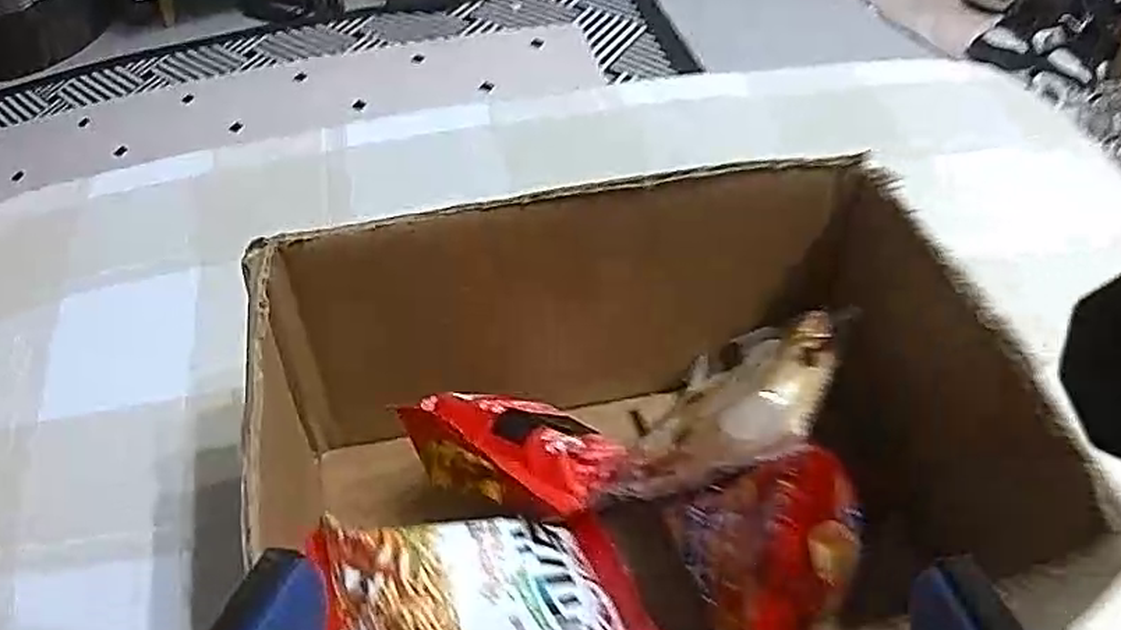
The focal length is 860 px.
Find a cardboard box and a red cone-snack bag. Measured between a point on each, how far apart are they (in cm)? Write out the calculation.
Cardboard box: pixel (584, 301), depth ≈ 27.8 cm
Red cone-snack bag: pixel (530, 457), depth ≈ 23.7 cm
Gap across the image ≈ 4.7 cm
Depth gap = 27.8 - 23.7 = 4.1 cm
Distance = √(gap across the image² + depth gap²) = √(4.7² + 4.1²) = 6.2 cm
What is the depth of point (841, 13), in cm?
151.8
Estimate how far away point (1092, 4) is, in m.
1.457
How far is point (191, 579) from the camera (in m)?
0.264
